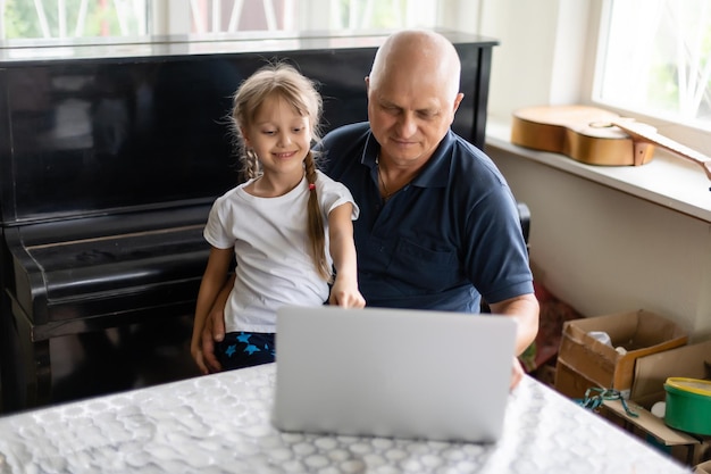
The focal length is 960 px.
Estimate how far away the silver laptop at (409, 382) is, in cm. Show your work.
Opposite edges: (276, 367), (510, 380)
Actual size ≈ 35.2 cm
Size in pixels = √((510 - 276)² + (380 - 367)²) = 234 px
Depth = focal length · actual size / size in pixels = 960 · 35.2 / 234 = 144.4 cm
